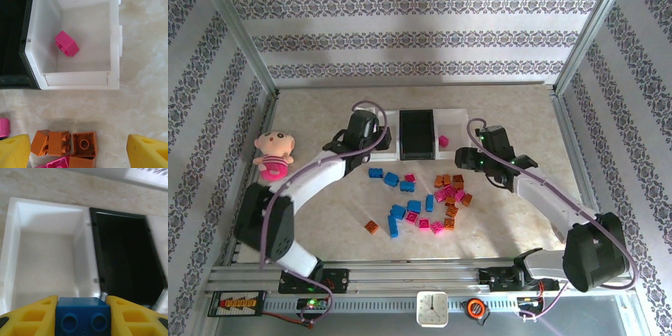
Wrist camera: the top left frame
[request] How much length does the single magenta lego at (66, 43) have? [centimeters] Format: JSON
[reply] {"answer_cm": 4.3}
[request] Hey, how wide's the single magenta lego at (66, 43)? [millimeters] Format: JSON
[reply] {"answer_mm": 27}
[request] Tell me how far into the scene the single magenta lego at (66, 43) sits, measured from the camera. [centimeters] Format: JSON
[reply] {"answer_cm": 22.6}
